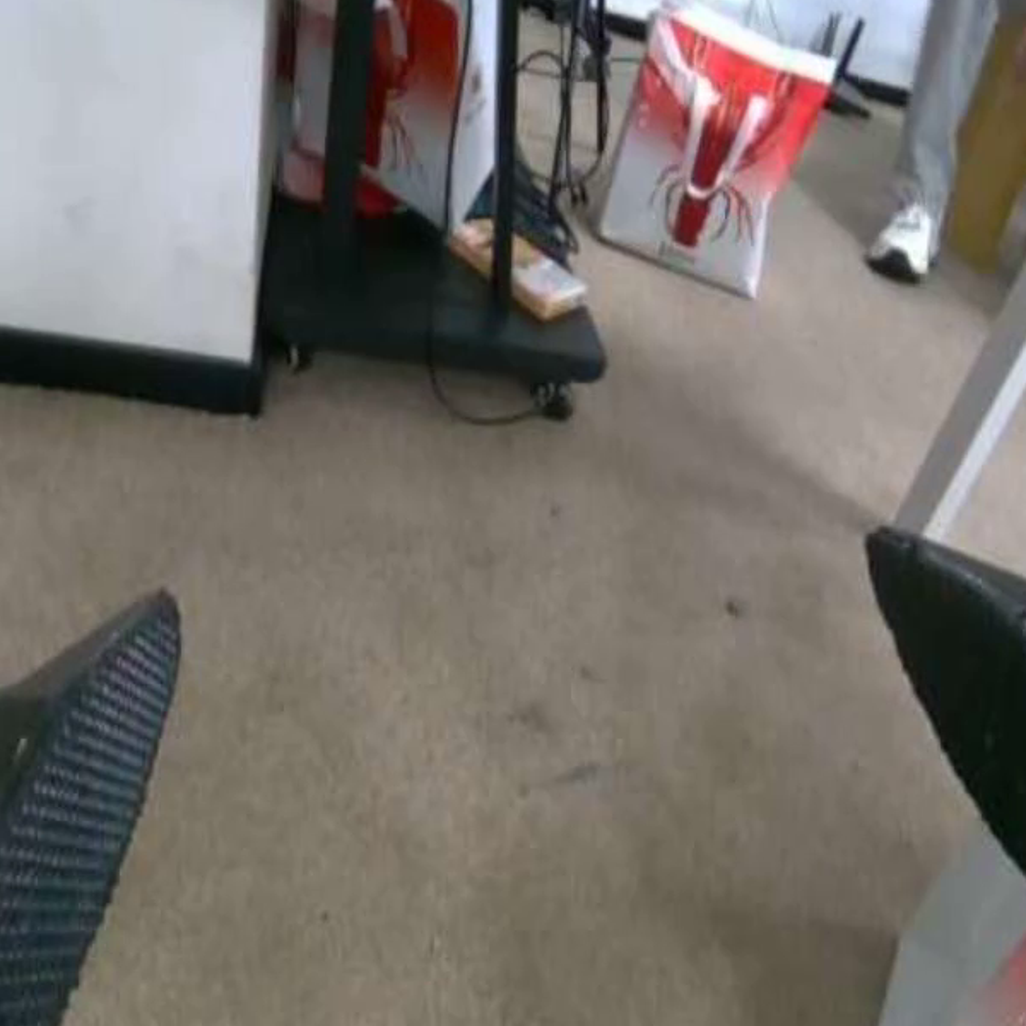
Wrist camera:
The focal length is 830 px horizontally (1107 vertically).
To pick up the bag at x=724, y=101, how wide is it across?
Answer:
27.1 cm
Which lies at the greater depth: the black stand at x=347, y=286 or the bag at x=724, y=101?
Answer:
the bag
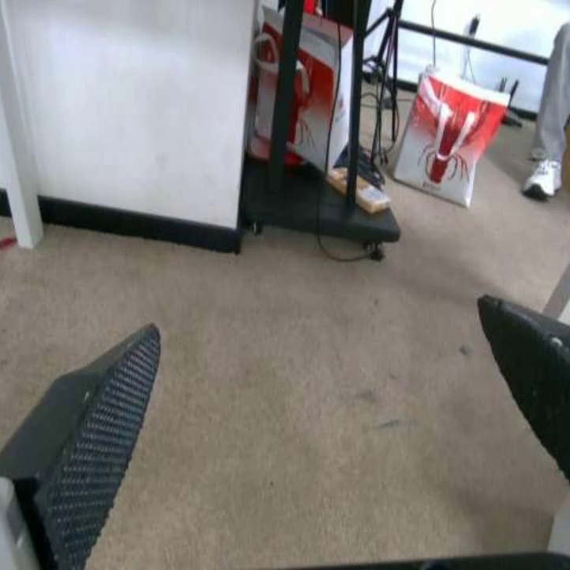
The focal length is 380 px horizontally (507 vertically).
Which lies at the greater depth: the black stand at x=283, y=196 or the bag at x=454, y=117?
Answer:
the bag
